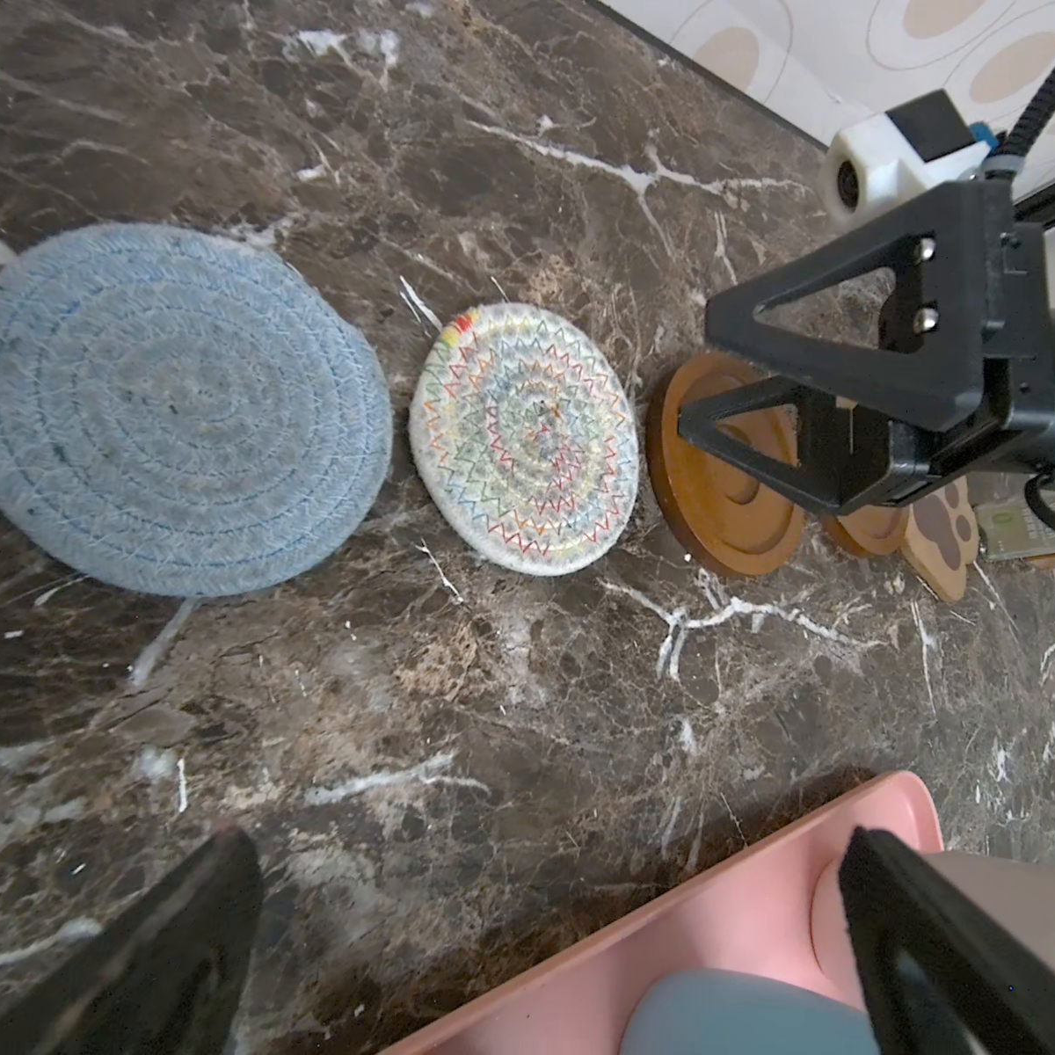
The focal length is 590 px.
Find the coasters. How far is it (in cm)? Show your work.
Location: (524, 439)
Edges: (457, 315), (592, 561)
Size in the image = sqrt((592 - 457)**2 + (561 - 315)**2) = 281 px
True size ~ 10.4 cm
Depth = focal length * true size / size in the image = 590 * 10.4 / 281 = 21.8 cm
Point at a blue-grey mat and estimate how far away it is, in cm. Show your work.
Location: (165, 411)
Edges: (125, 588), (217, 236)
Size in the image = sqrt((217 - 125)**2 + (588 - 236)**2) = 364 px
True size ~ 10.2 cm
Depth = focal length * true size / size in the image = 590 * 10.2 / 364 = 16.5 cm
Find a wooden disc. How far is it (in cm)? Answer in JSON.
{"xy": [732, 512], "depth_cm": 29.4}
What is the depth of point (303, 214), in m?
0.206
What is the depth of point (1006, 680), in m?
0.461
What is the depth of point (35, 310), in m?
0.153
